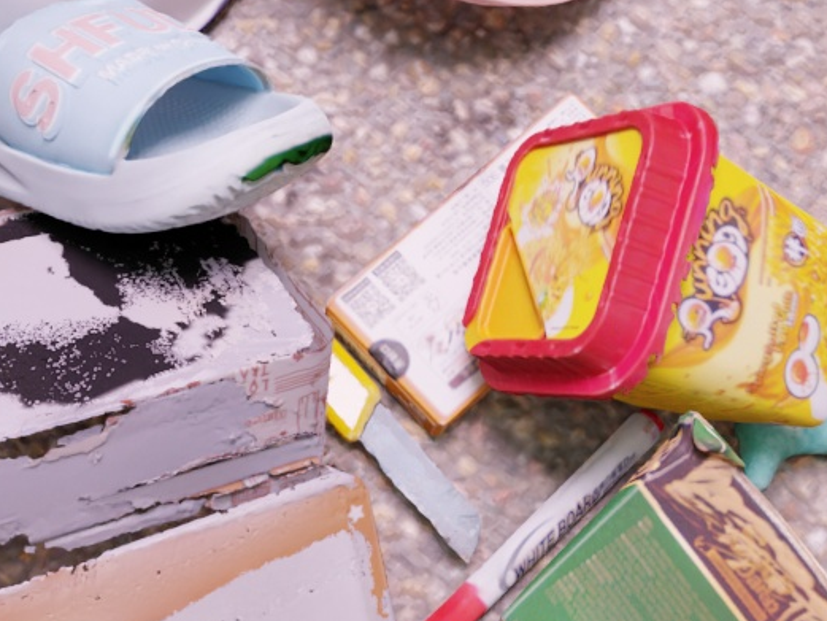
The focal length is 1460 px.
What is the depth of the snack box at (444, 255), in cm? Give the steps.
Edges: (336, 333), (593, 113)
Actual span: about 14.9 cm
Span in pixels = sqrt((593 - 336)^2 + (333 - 113)^2) = 338 px
Depth = focal length * actual span / span in pixels = 1460 * 14.9 / 338 = 64.4 cm
